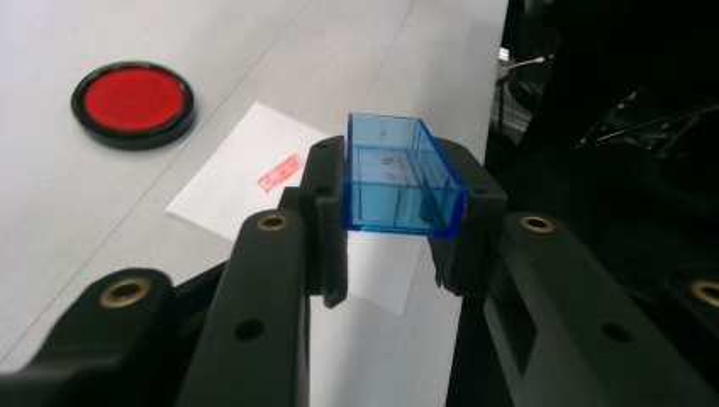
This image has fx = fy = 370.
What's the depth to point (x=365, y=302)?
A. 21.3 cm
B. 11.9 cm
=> A. 21.3 cm
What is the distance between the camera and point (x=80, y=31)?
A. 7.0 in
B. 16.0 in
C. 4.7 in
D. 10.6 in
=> D. 10.6 in
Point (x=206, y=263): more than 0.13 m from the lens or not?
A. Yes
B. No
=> A. Yes
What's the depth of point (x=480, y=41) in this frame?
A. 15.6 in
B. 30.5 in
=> A. 15.6 in
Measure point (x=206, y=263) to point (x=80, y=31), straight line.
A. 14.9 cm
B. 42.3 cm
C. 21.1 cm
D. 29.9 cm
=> C. 21.1 cm
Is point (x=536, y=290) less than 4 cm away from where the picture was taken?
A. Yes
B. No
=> B. No
